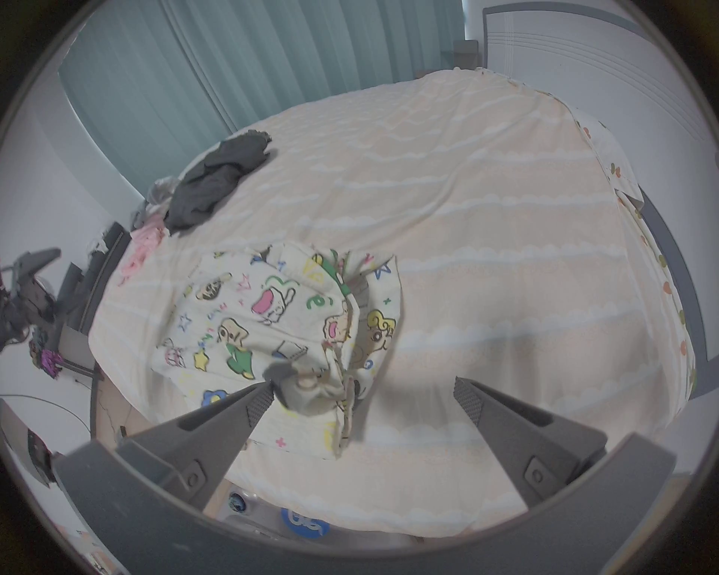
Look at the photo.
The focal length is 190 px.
Question: distance camera the point at [327, 393]
Options: 0.115 m | 0.079 m
Answer: 0.115 m

Question: Tell me if the point at [273, 270] is farther away than the point at [490, 158].
Options: Yes | No
Answer: No

Question: Which of the point at [299, 301] or the point at [494, 194] is the shorter distance from the camera?
Options: the point at [494, 194] | the point at [299, 301]
Answer: the point at [299, 301]

Question: What's the camera's distance to the point at [491, 232]?
Options: 0.184 m | 0.100 m
Answer: 0.184 m

Question: Give the depth of the point at [479, 230] relative to the camera.
Options: 0.613 m | 0.415 m | 0.189 m | 0.280 m
Answer: 0.189 m

Question: If I drew a straight line from the point at [327, 393] to the point at [273, 270], how long would it be?
Options: 0.112 m | 0.475 m | 0.231 m | 0.977 m
Answer: 0.112 m

